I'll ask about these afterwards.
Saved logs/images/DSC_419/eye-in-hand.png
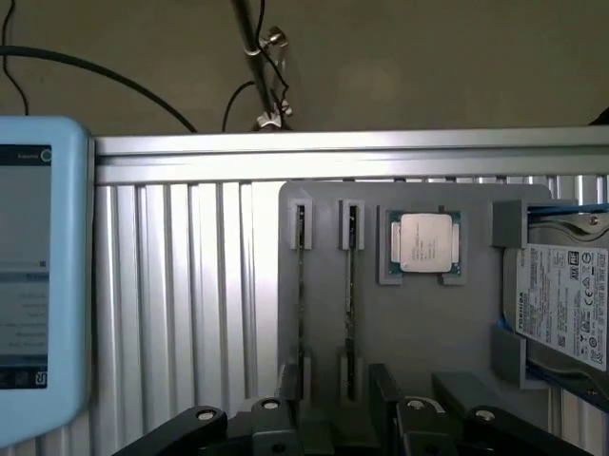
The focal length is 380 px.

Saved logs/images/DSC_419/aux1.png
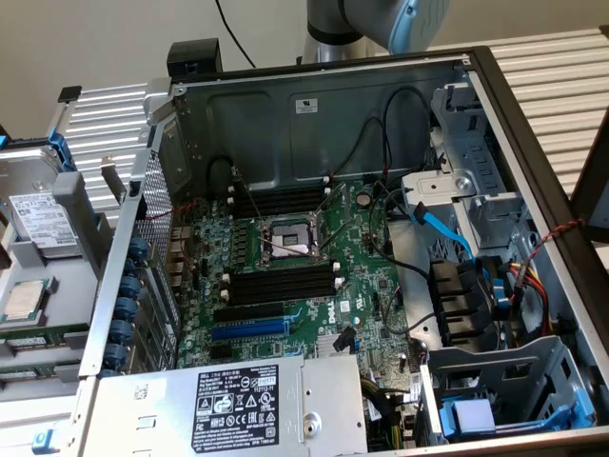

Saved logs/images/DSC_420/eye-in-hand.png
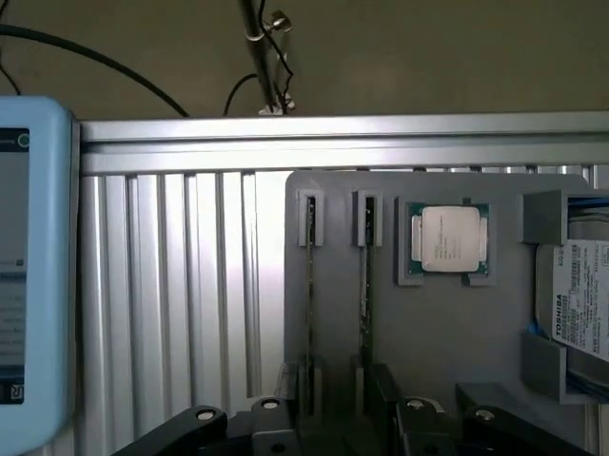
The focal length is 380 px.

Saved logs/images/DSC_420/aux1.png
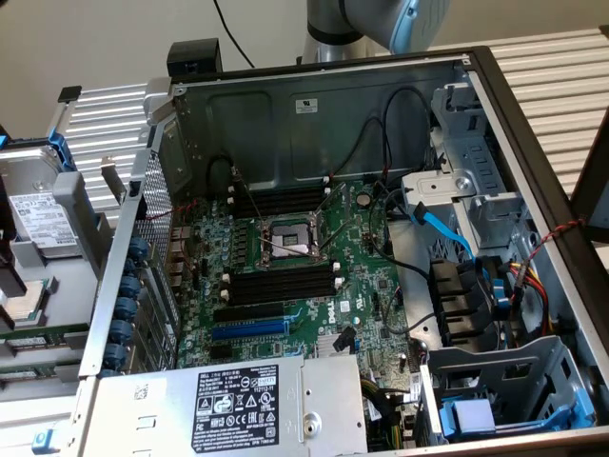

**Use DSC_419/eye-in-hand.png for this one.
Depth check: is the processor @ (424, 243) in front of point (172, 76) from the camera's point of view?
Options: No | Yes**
Yes

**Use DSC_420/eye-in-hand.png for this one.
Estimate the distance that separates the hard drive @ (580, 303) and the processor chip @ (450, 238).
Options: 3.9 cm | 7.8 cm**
7.8 cm

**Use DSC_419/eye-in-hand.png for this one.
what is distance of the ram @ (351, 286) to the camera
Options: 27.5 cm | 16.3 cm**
27.5 cm

